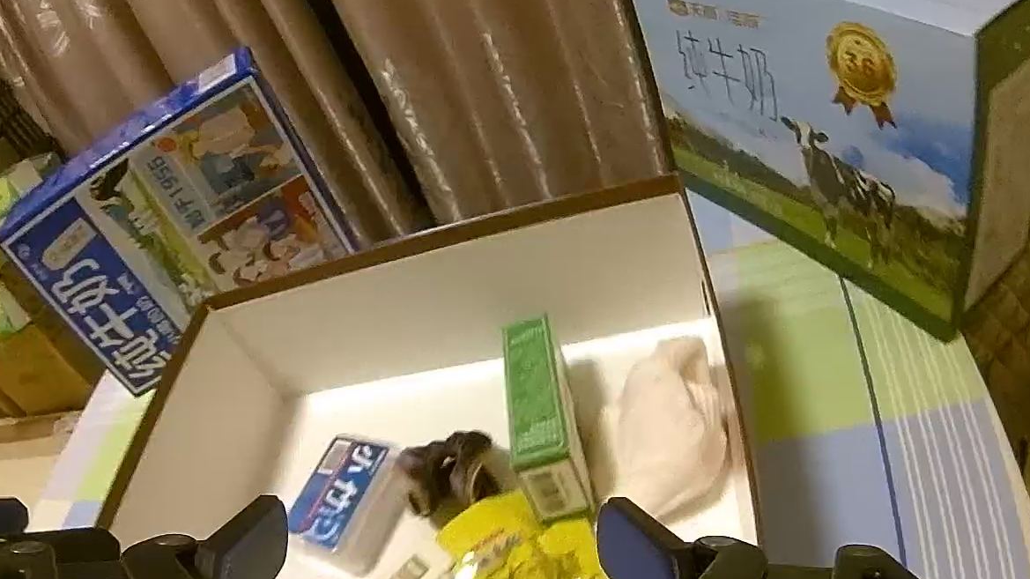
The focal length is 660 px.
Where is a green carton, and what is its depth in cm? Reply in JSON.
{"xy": [542, 411], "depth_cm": 34.1}
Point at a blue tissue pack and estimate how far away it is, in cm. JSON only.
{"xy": [344, 504], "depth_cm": 39.4}
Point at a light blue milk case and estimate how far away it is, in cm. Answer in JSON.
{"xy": [833, 112], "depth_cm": 31.2}
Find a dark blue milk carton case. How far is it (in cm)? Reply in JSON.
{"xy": [172, 218], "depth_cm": 53.4}
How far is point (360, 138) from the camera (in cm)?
151.0
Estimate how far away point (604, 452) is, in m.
0.365
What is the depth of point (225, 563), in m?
0.100
